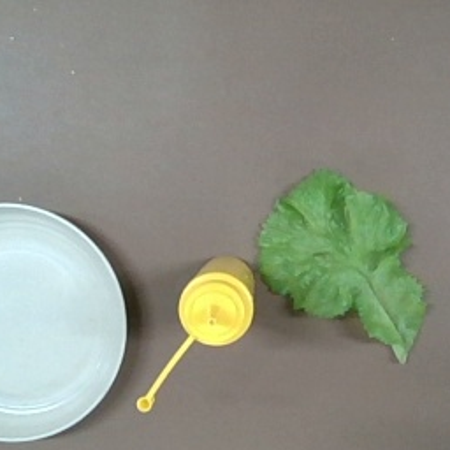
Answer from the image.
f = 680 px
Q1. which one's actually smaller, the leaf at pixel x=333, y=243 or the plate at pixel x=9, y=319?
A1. leaf

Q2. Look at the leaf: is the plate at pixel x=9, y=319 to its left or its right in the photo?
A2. left

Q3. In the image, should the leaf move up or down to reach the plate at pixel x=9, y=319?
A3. down

